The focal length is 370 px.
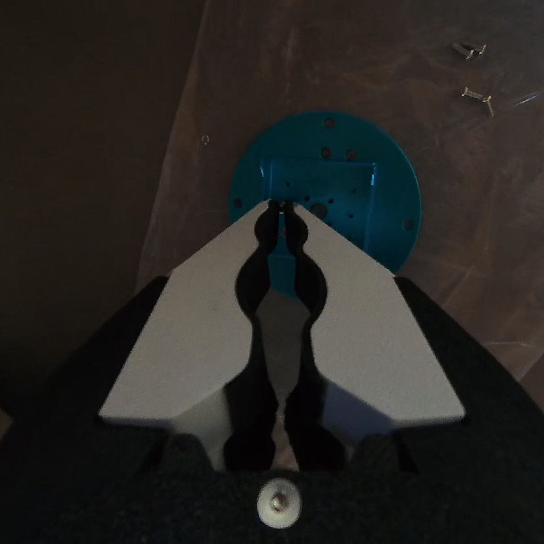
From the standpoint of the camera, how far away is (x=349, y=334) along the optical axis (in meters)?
0.080

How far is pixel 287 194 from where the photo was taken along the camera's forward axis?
155 mm

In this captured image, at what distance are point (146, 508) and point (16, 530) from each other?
0.061 feet

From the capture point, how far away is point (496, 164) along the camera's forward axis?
5.03 inches

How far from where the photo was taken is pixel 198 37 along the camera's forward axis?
150 millimetres

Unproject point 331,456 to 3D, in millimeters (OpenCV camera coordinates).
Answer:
(29, 86, 185)

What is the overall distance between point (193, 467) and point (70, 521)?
0.016 m

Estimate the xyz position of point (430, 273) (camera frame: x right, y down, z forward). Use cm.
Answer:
(6.4, 0.0, 14.8)

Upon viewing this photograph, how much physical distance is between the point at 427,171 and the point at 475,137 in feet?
0.064

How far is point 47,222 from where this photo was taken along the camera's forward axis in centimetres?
21.4

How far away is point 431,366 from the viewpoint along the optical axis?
73 millimetres

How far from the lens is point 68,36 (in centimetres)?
17.2

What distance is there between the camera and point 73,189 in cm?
20.0

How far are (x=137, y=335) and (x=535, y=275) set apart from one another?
0.137m

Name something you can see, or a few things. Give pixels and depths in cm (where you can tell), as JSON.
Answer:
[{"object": "tiny silvery screw", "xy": [281, 205]}, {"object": "teal round plate", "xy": [386, 181], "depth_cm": 14.1}]
